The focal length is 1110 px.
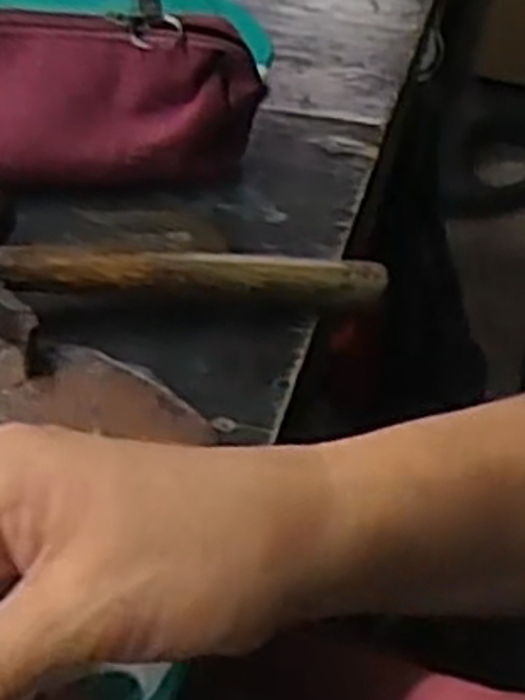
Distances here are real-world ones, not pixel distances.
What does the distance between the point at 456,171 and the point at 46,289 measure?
1428 millimetres

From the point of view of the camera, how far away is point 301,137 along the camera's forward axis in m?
0.585

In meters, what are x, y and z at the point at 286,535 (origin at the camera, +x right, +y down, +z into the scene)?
(0.006, 0.044, 0.262)

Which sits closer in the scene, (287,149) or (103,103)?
(103,103)

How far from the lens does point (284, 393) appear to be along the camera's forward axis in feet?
1.480

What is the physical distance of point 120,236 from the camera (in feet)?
1.704

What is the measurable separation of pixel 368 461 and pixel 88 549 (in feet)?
0.248

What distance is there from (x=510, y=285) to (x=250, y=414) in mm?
1345

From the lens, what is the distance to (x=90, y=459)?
26.3 cm

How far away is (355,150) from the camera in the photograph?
57.7 centimetres

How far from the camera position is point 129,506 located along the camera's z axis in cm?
25.5

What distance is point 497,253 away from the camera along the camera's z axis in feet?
5.669

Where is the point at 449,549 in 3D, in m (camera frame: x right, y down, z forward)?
(0.049, 0.053, 0.294)

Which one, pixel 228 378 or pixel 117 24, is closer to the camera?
pixel 228 378

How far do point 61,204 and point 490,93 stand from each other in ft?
4.870

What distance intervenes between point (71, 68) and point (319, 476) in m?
0.308

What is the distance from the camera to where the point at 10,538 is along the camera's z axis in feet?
0.858

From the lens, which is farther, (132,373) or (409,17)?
(409,17)

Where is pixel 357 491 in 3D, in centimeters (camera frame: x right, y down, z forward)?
(2.3, 3.5, 27.3)

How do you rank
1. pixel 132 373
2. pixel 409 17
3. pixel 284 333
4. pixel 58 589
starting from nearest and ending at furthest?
pixel 58 589 < pixel 132 373 < pixel 284 333 < pixel 409 17

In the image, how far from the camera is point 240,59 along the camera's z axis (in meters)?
0.539

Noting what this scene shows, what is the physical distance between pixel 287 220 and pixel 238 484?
0.288 metres

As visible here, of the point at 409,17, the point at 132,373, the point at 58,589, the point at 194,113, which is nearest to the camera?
the point at 58,589
